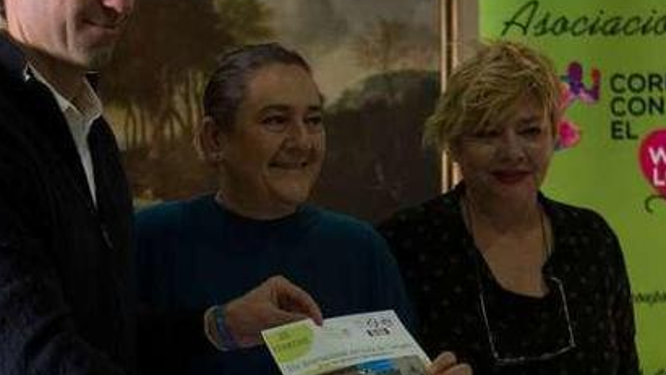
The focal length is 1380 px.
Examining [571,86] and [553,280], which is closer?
[553,280]

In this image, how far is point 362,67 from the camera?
15.2 feet

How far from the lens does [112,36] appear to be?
142 cm

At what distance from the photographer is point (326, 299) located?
77.3 inches

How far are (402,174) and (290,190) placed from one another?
272cm

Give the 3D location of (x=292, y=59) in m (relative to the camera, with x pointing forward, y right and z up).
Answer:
(2.06, -0.06, 0.19)

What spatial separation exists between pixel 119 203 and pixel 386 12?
3229mm

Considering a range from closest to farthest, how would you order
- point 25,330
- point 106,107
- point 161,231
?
point 25,330
point 161,231
point 106,107

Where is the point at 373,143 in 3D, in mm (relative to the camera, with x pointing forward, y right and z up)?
(4637, 135, 145)

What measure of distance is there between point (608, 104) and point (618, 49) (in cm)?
14

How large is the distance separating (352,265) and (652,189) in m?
1.58

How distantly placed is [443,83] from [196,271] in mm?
2958

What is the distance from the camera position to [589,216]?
2.28 meters

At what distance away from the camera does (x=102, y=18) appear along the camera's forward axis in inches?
54.9

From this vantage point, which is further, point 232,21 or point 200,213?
point 232,21

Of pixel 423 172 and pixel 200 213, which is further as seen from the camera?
pixel 423 172

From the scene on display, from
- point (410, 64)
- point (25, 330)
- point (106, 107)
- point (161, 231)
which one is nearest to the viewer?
point (25, 330)

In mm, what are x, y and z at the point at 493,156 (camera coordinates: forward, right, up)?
(2171, 250, 48)

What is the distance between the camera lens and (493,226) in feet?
7.29

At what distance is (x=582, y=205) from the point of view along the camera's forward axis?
11.2 ft

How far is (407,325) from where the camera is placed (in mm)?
2000

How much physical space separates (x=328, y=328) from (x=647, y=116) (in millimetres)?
1939

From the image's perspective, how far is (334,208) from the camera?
454 cm
